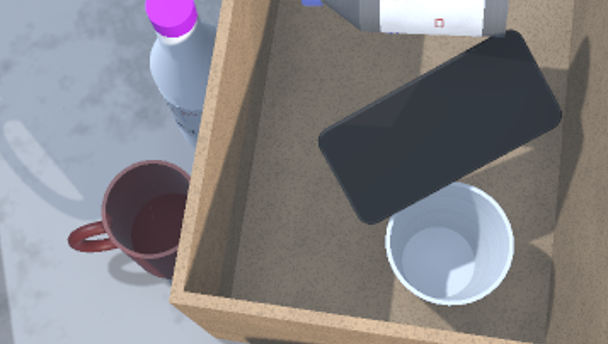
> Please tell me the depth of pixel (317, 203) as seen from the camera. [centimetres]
80.5
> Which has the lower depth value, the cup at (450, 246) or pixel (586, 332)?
pixel (586, 332)
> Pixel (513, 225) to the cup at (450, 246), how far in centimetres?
5.3
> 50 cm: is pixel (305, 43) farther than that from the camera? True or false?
true
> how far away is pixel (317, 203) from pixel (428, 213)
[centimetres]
9.4
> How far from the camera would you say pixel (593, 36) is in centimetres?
74.1
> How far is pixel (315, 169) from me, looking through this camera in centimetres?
81.2
